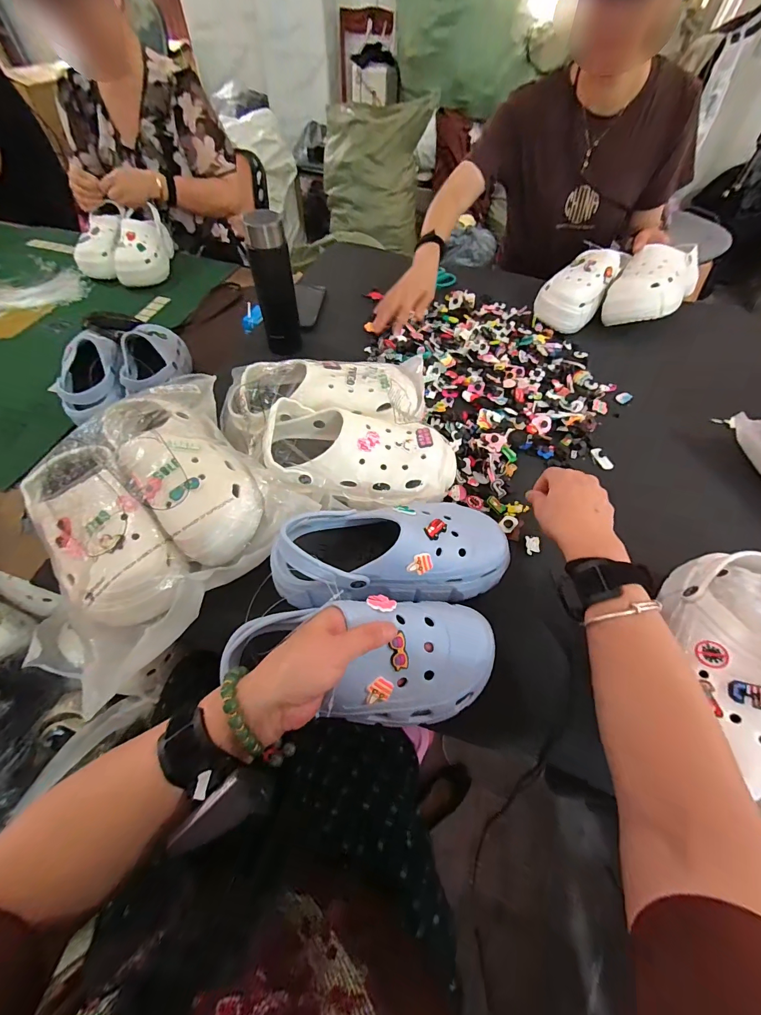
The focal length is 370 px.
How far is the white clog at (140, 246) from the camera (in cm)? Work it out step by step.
Edges: (149, 205), (149, 287)
Real size ≈ 22.8 cm
Size in the image = 287 - 205 = 82 px
Depth = focal length * real size / size in the image = 370 * 22.8 / 82 = 102.9 cm
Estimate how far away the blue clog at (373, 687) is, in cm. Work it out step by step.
Edges: (221, 659), (494, 666)
Real size ≈ 24.7 cm
Size in the image = sqrt((494 - 221)^2 + (666 - 659)^2) = 273 px
Depth = focal length * real size / size in the image = 370 * 24.7 / 273 = 33.5 cm
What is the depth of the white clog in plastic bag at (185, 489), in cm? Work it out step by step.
Edges: (131, 399), (239, 558)
Real size ≈ 22.8 cm
Size in the image = sqrt((239 - 131)^2 + (558 - 399)^2) = 192 px
Depth = focal length * real size / size in the image = 370 * 22.8 / 192 = 43.9 cm
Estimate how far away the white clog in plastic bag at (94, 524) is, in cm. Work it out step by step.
Edges: (44, 460), (154, 619)
Real size ≈ 20.9 cm
Size in the image = sqrt((154 - 44)^2 + (619 - 460)^2) = 193 px
Depth = focal length * real size / size in the image = 370 * 20.9 / 193 = 40.1 cm
